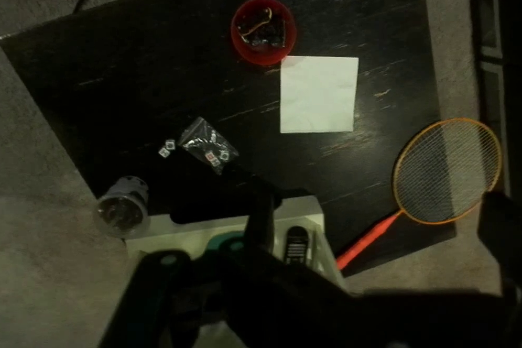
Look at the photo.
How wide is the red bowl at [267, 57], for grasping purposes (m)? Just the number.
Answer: 0.119
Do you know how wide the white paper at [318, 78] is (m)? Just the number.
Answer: 0.163
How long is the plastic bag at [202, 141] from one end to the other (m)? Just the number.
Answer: 0.110
